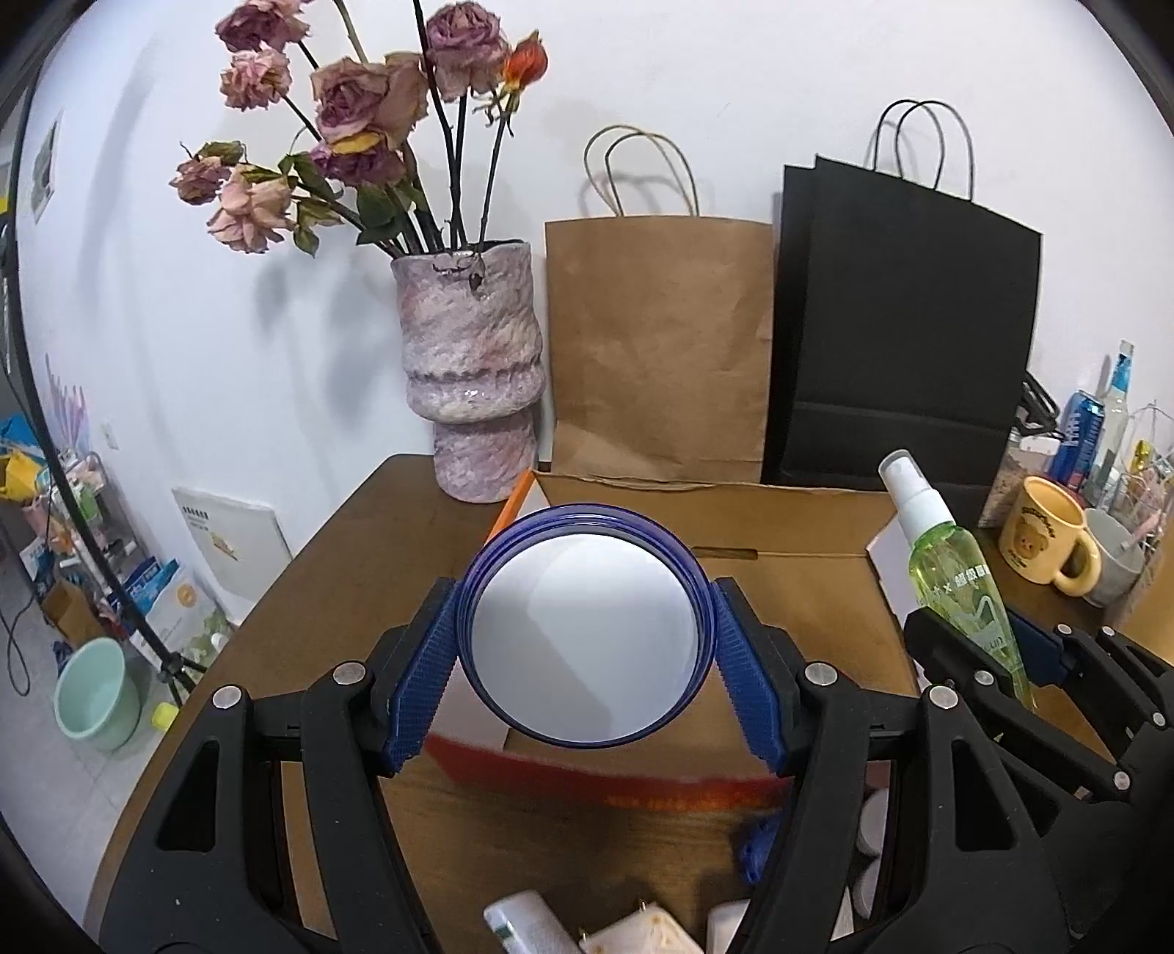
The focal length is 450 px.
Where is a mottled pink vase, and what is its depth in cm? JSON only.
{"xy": [467, 310], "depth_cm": 32.6}
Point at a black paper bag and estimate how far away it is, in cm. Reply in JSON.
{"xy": [907, 289], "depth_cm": 26.7}
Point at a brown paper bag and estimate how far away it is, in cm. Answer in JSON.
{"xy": [658, 303], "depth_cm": 35.9}
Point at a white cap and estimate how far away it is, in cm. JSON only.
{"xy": [923, 508], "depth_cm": 13.6}
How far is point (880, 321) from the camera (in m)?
0.284
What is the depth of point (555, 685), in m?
0.102
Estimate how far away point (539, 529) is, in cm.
11.8
